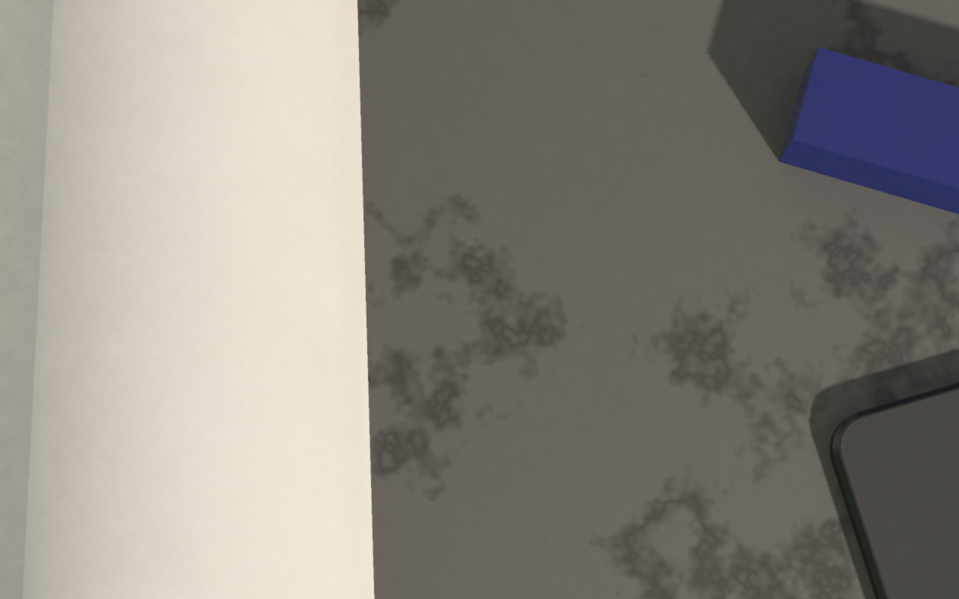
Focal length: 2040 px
What's the range from the camera to the surface at (x=721, y=436), in millimeters?

593 mm.

Is the surface at (x=826, y=350) or is the surface at (x=312, y=460) the farther one from the camera?

The surface at (x=826, y=350).

Say how far the surface at (x=954, y=111) is from the surface at (x=493, y=371). Give it in millimeters.

152 mm.

Tell me how far it is between the surface at (x=481, y=0) and the surface at (x=417, y=573). Give it in millimeters.

173 mm.

How far away from the viewer does the surface at (x=493, y=371) sit, in millimeters?

595 mm.

Let me know whether the surface at (x=954, y=111) is farther from the camera than 270 mm. Return a boolean.

True

What is the Euclidean distance between the surface at (x=826, y=350) and the surface at (x=312, y=460), in millimeters?

314 mm.

How much distance separates the camera from the surface at (x=417, y=573), in millimeters?

584 mm.

